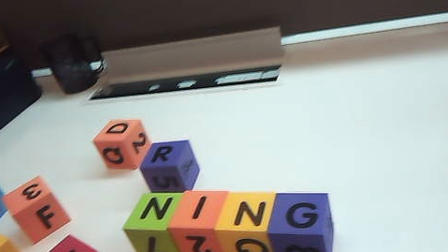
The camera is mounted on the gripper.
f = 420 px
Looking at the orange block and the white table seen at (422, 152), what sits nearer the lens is the white table.
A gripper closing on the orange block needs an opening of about 0.07m.
